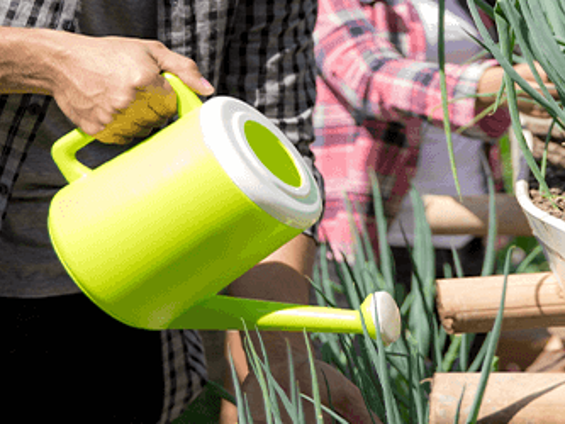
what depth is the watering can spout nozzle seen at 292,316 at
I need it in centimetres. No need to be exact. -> Estimated at 114 centimetres.
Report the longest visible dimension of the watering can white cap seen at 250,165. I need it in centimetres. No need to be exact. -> around 14 centimetres
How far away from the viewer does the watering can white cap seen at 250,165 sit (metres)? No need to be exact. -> Maybe 0.99 metres.
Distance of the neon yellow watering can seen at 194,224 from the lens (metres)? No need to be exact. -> I'd say 1.02 metres.
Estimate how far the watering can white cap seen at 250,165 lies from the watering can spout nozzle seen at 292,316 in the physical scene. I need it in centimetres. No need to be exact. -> About 21 centimetres apart.
